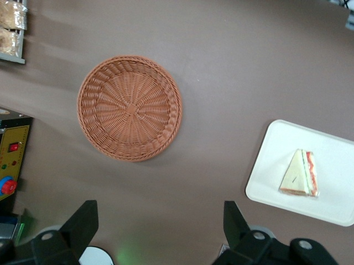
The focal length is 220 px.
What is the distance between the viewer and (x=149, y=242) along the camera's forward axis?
71.1 cm

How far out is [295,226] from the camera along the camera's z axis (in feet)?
2.289

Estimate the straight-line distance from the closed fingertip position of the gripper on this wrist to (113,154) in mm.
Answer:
485

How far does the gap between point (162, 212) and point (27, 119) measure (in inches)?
19.53

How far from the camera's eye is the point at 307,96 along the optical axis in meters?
0.635

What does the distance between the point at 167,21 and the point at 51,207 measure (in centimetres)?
68.8

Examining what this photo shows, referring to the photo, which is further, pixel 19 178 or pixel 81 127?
pixel 19 178

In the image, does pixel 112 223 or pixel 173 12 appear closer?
pixel 173 12

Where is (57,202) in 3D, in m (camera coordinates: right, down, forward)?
(-0.395, 0.220, 0.694)

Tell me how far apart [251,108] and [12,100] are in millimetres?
721

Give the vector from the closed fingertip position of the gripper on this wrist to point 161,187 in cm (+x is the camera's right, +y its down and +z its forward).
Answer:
(-4.1, 11.2, 51.8)

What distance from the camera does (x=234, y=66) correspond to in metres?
0.624

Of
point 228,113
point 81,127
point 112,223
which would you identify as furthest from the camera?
point 112,223

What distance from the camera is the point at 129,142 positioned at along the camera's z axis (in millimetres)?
645

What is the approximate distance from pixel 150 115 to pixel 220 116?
208 mm

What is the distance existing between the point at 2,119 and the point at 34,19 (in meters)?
0.303

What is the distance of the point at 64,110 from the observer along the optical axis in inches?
25.51

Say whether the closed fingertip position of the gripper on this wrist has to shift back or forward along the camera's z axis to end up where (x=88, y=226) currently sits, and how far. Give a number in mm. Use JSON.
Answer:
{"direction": "back", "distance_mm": 29}

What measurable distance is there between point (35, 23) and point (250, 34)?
61.5 cm

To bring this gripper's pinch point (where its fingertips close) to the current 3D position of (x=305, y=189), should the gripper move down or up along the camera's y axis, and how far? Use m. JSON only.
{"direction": "down", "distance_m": 0.095}

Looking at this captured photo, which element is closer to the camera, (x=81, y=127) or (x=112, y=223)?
(x=81, y=127)

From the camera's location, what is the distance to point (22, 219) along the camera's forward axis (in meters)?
0.702

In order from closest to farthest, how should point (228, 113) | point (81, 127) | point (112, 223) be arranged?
1. point (81, 127)
2. point (228, 113)
3. point (112, 223)

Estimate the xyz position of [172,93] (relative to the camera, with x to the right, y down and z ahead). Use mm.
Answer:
(-16, -117, 592)

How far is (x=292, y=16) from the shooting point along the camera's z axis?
1.977 ft

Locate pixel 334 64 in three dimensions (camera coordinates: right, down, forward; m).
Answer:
(0.452, -0.207, 0.621)

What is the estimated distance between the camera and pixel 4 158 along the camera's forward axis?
57.8cm
